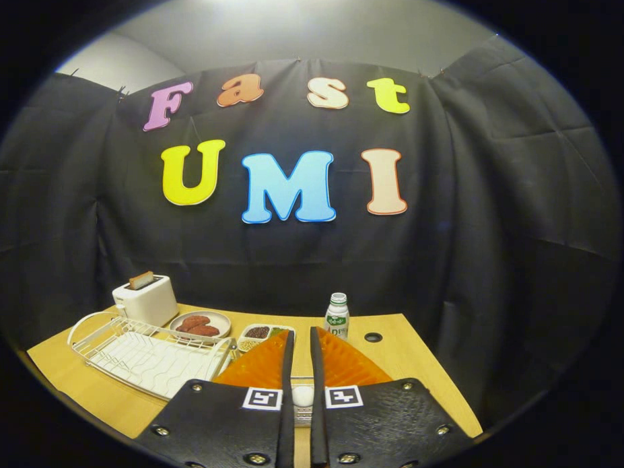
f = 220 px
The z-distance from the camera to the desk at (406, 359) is 43.7 cm.
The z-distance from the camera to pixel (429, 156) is 76.2 cm.
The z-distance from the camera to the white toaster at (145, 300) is 46.8 cm.
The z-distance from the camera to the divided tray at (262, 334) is 56.0 cm.
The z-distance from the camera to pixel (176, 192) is 75.7 cm.
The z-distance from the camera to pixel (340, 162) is 77.0 cm.
